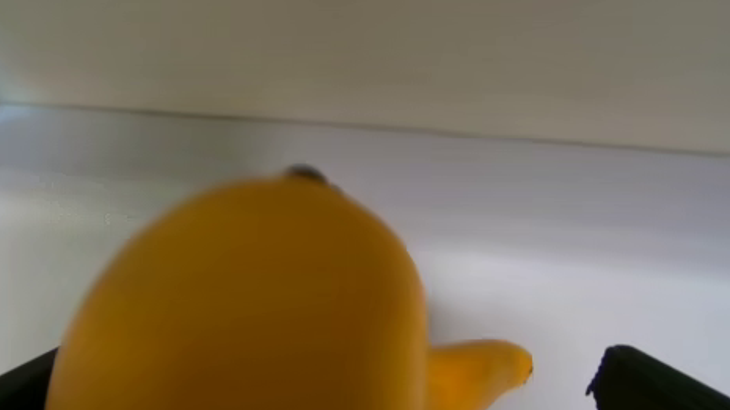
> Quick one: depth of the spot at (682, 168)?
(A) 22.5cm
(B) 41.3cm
A
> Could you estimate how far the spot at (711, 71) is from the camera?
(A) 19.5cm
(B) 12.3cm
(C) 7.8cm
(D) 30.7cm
A
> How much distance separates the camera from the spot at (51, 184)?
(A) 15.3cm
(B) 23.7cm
B
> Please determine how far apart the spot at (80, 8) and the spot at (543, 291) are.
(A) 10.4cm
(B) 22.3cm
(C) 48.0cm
B
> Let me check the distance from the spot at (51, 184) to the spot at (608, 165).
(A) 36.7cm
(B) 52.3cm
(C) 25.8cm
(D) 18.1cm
C
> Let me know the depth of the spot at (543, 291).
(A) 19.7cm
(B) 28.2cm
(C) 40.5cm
A
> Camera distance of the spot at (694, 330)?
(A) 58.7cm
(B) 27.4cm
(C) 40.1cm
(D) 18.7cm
D
